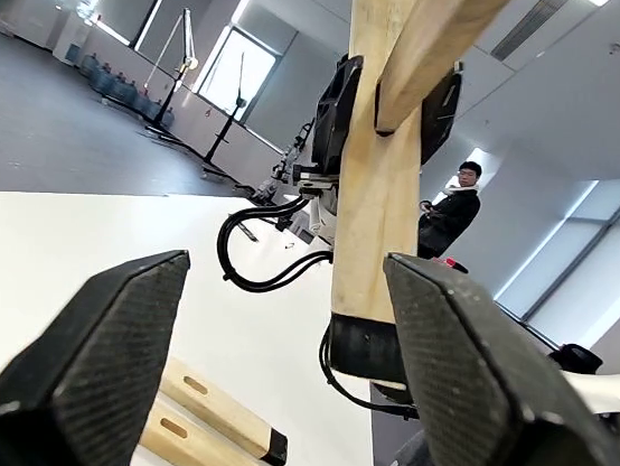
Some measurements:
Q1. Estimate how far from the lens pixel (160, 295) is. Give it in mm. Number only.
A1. 81

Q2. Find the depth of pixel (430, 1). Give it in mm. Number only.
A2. 145

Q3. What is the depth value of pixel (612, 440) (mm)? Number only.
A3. 44

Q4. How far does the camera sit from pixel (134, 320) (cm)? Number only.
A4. 6.8

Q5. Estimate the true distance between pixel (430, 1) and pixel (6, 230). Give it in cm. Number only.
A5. 56.0

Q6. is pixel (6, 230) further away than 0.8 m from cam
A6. no

